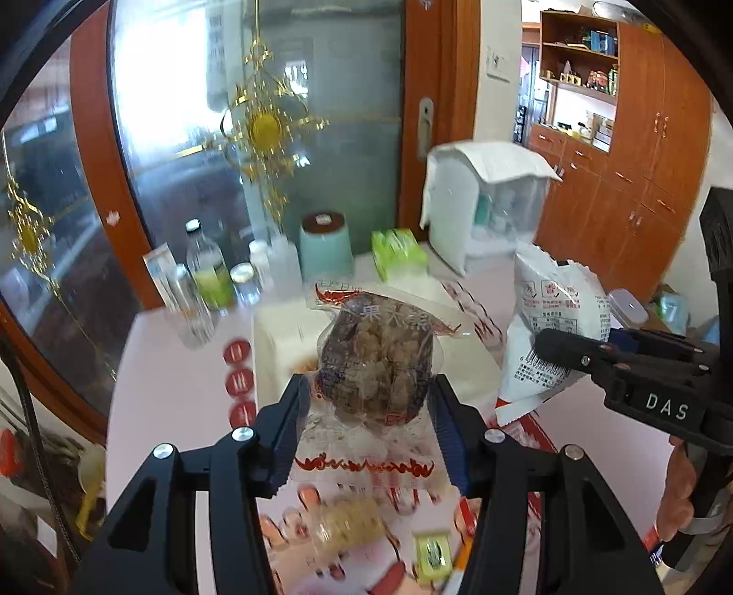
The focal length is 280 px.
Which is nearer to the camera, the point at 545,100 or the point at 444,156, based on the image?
the point at 444,156

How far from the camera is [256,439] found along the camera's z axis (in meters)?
0.07

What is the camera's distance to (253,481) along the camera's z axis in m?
0.06

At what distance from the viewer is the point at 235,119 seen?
39.9 centimetres

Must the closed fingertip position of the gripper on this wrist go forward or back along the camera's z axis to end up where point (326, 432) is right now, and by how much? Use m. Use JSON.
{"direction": "back", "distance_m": 0.025}

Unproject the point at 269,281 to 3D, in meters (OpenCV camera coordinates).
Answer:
(-0.201, -0.062, 0.570)

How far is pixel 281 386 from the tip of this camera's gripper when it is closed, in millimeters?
335

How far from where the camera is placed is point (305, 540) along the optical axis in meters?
0.26

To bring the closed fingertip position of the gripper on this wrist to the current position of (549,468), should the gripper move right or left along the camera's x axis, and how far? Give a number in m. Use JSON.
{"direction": "right", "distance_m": 0.054}

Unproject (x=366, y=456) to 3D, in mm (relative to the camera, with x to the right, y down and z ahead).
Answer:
(1, 55, 96)

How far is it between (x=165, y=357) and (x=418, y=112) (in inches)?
29.48

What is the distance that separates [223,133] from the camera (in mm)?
408

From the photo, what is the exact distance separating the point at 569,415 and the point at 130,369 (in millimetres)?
850

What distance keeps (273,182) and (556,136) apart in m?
2.08

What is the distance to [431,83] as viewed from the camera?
1.502 ft

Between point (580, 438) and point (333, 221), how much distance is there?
0.61 m

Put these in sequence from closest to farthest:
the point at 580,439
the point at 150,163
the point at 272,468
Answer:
1. the point at 272,468
2. the point at 580,439
3. the point at 150,163

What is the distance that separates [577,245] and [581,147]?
0.73 metres

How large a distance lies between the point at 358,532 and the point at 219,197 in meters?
0.62

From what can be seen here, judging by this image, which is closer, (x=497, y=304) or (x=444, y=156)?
(x=444, y=156)

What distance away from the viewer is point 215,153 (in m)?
0.43

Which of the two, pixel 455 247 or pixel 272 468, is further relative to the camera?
pixel 455 247

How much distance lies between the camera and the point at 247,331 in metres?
0.51

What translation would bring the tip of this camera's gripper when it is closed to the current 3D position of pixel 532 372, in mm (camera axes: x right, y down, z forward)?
(111, 7, 30)

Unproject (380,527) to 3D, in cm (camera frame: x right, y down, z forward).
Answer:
(1.9, 25.5, 25.7)

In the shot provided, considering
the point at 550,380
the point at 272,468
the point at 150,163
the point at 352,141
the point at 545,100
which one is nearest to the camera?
the point at 272,468

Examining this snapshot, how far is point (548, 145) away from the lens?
1501 mm
